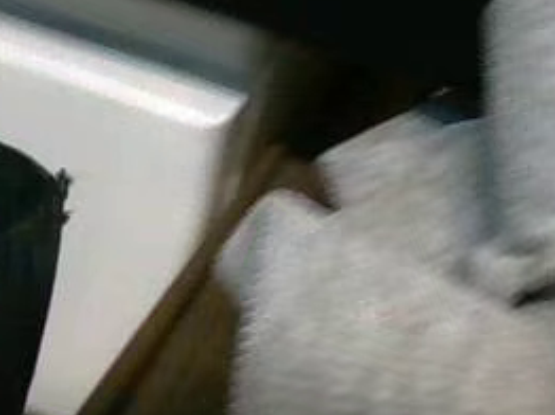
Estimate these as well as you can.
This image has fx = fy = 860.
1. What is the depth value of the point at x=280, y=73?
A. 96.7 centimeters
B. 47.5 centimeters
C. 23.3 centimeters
C
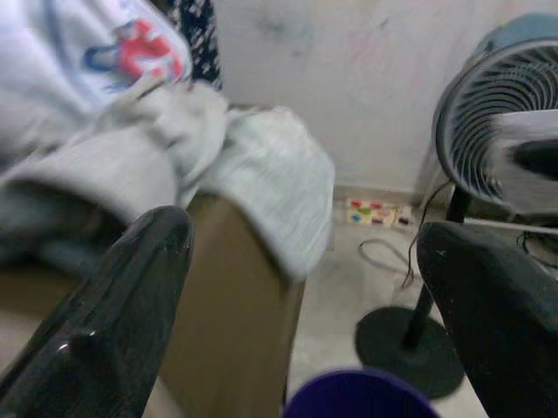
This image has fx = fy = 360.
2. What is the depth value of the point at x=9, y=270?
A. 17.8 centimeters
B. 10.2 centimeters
A
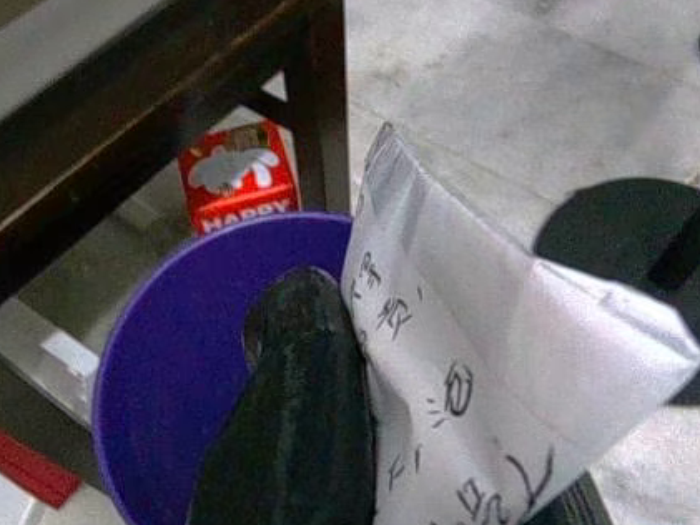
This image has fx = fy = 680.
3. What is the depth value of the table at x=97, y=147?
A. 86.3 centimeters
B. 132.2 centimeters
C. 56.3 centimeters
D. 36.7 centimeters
D
